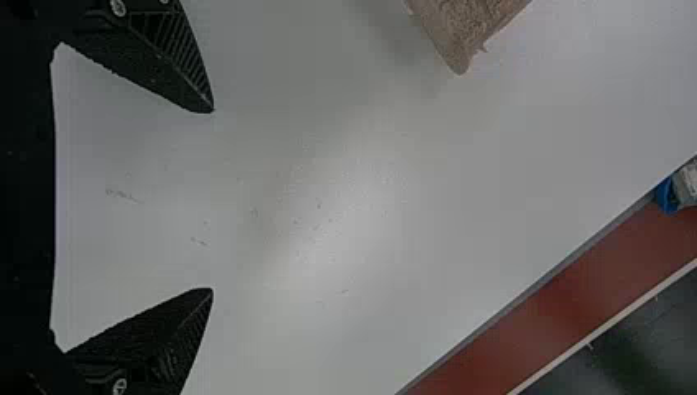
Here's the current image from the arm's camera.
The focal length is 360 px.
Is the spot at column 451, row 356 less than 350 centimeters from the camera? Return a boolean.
True
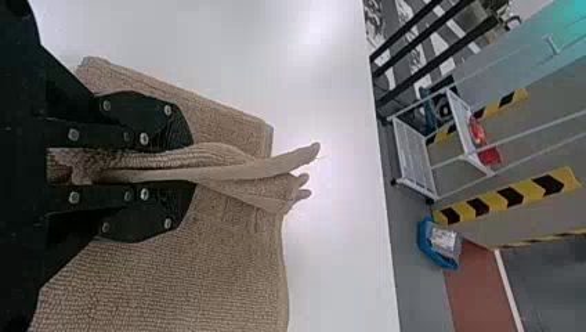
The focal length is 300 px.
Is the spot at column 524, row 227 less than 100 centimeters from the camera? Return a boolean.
False
